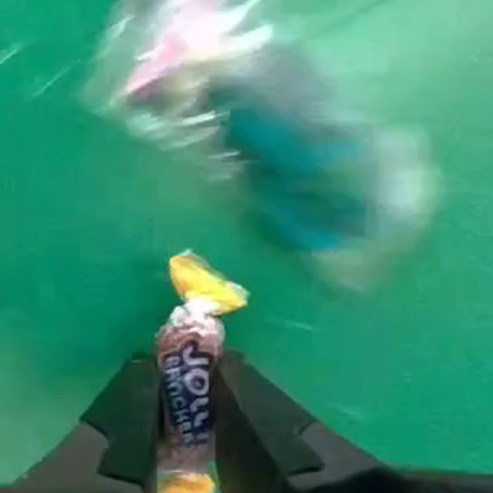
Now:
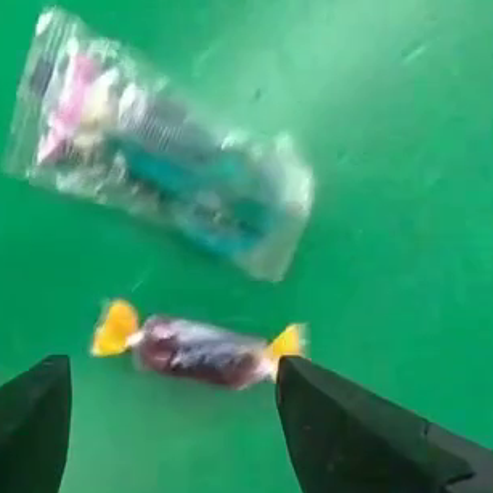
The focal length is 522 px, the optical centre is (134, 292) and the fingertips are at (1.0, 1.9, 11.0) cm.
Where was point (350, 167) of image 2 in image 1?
[472, 186]
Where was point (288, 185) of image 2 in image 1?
[410, 188]
